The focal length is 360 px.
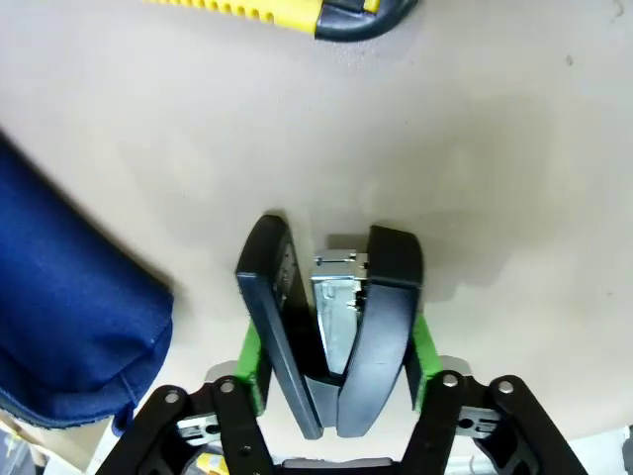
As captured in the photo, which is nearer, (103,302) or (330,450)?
(103,302)

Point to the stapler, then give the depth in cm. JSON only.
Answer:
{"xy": [380, 288], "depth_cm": 10.0}

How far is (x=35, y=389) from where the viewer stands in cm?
11.2

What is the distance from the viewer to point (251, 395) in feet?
0.343

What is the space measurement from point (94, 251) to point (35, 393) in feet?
0.230

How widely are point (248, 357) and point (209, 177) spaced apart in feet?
0.205

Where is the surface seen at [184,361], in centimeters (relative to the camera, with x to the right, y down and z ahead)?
(-8.0, 7.0, 20.3)

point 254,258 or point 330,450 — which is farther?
point 330,450

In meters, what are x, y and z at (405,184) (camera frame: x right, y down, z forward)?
(0.027, -0.019, 0.108)

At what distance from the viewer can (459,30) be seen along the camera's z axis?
77 millimetres

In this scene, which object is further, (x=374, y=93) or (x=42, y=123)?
(x=42, y=123)

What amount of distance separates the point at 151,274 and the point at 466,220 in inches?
5.35

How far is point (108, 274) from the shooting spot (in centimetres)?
13.8

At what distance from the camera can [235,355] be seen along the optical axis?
0.185 metres

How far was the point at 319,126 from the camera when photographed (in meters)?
0.102

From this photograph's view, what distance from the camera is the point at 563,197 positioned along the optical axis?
9.8cm

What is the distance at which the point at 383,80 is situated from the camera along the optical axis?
3.54 inches

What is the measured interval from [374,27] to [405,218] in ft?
0.201
